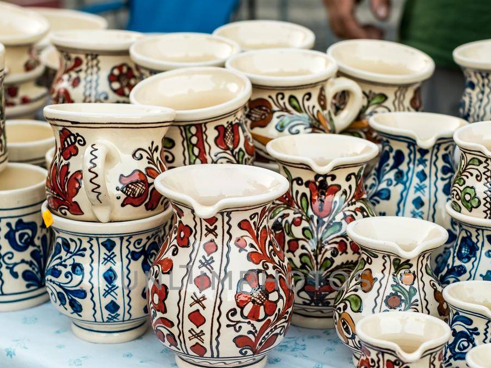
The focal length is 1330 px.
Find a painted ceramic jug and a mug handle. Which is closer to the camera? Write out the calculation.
Painted ceramic jug: at (220, 271), depth ~ 94.1 cm
Mug handle: at (349, 105), depth ~ 112.1 cm
Compare the depths: 94.1 < 112.1
Closer: painted ceramic jug
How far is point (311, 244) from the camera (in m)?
1.011
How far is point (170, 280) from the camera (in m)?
0.952
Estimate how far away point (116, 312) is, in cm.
101.7
